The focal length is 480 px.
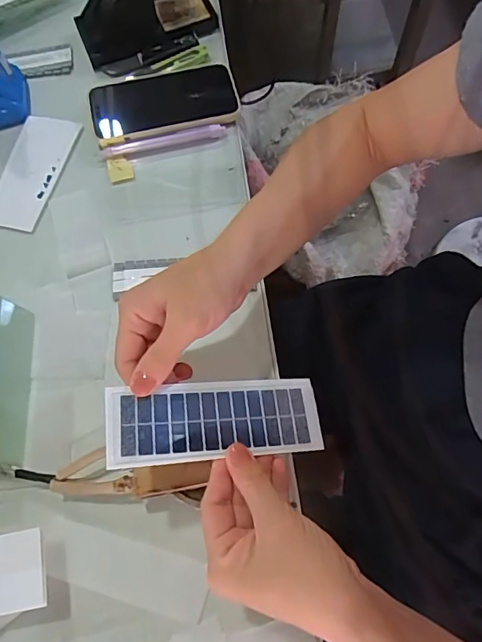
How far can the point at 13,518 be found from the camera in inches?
15.19

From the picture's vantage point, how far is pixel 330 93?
1.02 m

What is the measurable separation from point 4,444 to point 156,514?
5.55 inches

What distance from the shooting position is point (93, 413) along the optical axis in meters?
0.42

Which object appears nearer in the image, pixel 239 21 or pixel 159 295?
pixel 159 295

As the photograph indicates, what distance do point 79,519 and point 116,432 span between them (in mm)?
137

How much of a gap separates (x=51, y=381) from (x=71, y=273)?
4.33 inches

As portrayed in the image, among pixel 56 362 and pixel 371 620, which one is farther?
pixel 56 362

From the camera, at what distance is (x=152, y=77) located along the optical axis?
55.1 cm

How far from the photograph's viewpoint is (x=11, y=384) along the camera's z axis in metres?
0.42

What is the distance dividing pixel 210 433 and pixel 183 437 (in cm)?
1.8

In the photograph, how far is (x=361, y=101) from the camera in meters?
0.42

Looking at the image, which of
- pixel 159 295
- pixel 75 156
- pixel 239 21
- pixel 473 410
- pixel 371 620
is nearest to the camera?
pixel 371 620

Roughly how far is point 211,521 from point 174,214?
12.53 inches

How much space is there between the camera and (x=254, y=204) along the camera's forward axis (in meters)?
0.36

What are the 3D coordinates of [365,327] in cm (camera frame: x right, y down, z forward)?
(15.6, 1.1, 60.8)

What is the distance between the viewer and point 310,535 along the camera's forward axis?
276 mm

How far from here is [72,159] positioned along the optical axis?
1.726ft

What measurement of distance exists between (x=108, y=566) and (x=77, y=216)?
0.33 meters

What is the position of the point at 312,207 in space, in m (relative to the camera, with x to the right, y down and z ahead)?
(0.057, -0.089, 0.388)

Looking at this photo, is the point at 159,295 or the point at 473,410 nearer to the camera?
the point at 159,295

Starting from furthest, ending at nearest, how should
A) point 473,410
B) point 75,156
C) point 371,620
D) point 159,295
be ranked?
point 75,156 → point 473,410 → point 159,295 → point 371,620

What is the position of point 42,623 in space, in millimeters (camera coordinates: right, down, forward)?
(-151, 232, 355)
